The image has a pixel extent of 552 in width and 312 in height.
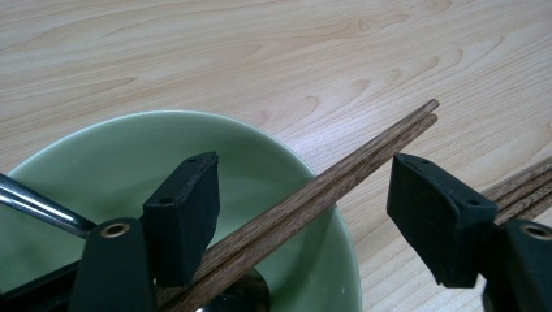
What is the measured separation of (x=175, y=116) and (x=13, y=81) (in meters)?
0.151

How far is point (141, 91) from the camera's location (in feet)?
0.623

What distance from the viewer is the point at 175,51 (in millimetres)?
211

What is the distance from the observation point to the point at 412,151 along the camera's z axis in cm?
20.3

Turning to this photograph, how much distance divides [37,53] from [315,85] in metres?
0.196

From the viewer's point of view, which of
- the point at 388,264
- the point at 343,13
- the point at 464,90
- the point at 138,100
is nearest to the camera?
the point at 388,264

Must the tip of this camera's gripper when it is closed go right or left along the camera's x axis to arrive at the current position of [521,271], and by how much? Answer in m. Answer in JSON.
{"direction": "right", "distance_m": 0.036}

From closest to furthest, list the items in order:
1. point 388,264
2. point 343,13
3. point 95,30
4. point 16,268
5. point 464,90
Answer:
1. point 16,268
2. point 388,264
3. point 95,30
4. point 464,90
5. point 343,13

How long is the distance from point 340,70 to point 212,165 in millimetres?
174

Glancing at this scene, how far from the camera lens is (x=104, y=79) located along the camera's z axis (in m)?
0.190

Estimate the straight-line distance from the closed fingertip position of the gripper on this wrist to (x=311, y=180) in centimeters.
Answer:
1.3

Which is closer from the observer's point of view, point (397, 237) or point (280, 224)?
point (280, 224)

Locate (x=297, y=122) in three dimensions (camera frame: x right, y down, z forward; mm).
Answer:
(16, -23, 199)

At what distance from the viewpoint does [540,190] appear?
19.8cm

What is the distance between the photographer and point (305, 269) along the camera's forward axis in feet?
0.379

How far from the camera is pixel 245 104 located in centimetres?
19.9

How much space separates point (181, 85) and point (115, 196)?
10.5 centimetres

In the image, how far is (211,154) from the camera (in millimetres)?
108

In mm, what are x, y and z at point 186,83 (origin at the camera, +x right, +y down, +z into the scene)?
(-62, -51, 199)

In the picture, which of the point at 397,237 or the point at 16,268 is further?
the point at 397,237

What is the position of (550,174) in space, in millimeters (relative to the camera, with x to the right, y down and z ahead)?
(203, 14, 207)

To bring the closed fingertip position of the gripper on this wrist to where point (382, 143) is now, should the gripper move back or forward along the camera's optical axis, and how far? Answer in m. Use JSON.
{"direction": "back", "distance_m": 0.017}

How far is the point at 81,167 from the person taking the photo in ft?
0.332

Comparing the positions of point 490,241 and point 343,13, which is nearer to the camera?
point 490,241

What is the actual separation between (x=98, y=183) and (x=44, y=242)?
2.6 centimetres

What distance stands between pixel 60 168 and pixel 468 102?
0.279 m

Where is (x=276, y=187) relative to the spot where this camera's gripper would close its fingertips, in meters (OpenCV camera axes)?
(-0.010, 0.007, 0.005)
